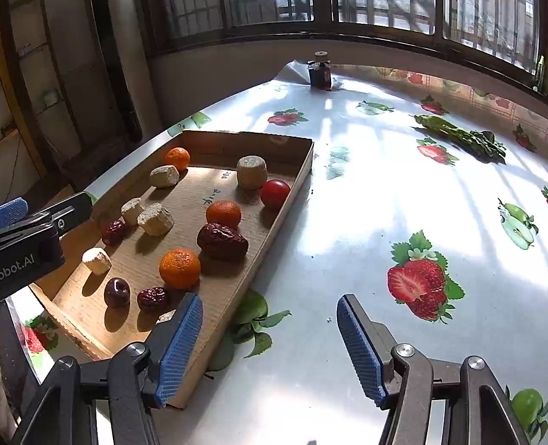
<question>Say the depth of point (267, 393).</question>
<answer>Approximately 5.4 in</answer>
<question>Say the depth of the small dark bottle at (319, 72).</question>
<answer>Approximately 22.3 in</answer>
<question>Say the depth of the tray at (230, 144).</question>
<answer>Approximately 13.2 in</answer>
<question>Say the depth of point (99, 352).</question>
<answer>Approximately 5.3 in</answer>
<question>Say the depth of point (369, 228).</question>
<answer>Approximately 9.2 in</answer>
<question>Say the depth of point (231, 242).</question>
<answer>Approximately 8.1 in</answer>
